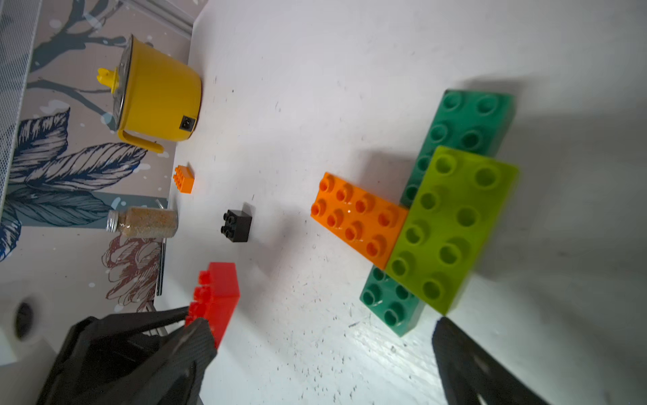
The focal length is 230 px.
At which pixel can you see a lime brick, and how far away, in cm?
(452, 225), 9.8 cm

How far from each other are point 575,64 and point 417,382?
0.572 feet

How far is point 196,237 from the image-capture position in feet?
1.387

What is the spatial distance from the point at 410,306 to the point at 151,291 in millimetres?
754

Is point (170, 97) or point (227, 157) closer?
point (227, 157)

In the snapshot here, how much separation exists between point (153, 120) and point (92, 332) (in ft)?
1.279

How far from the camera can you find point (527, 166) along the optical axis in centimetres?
11.2

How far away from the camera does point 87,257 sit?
541 mm

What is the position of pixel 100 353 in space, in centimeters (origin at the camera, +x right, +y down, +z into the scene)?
(-16.7, 10.8, 17.2)

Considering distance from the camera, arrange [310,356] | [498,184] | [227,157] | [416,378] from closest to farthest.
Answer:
[498,184] < [416,378] < [310,356] < [227,157]

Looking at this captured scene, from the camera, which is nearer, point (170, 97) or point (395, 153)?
point (395, 153)

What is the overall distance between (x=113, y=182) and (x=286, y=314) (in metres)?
0.611

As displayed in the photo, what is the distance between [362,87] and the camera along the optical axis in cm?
18.8

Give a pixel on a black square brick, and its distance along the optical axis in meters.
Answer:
[236,226], 0.276 meters

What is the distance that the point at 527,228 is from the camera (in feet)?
0.362

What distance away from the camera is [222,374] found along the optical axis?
29.9cm

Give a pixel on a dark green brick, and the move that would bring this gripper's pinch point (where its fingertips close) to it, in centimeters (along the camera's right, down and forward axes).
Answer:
[467,120], offset (7.3, -8.8, 1.9)

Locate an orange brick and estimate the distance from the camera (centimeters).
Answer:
(359,218), 13.3 centimeters

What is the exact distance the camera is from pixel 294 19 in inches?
10.67

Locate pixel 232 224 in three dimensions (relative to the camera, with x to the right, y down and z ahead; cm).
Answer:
(-10.9, 2.7, 27.9)

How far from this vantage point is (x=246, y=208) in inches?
11.89
